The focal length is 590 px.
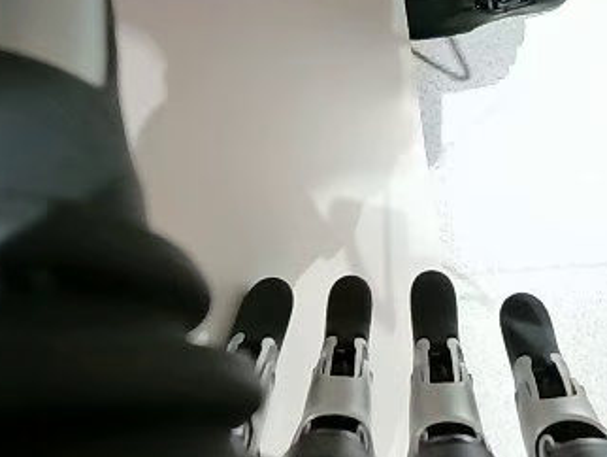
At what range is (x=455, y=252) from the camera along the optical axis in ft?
1.952

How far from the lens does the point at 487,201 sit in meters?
0.578

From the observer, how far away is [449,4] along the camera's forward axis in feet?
1.582

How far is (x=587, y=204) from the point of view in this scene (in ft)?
1.812

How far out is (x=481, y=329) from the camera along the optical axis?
1.970 ft

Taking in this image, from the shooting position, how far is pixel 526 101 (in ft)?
1.808

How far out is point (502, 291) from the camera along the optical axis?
58.9 cm

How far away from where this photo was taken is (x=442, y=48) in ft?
1.856

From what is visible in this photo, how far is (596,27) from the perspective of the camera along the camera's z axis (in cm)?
52.1
